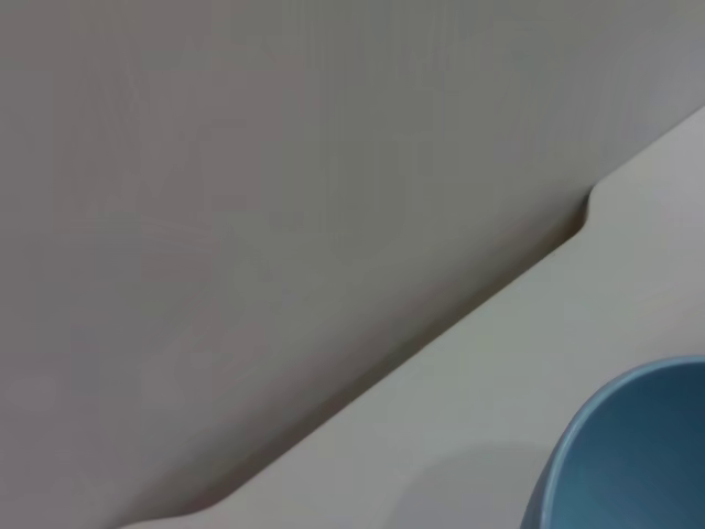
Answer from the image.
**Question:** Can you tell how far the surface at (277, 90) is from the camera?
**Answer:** 0.262 m

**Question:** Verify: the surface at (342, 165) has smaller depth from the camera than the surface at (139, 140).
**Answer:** No

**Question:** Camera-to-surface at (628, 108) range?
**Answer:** 0.470 m

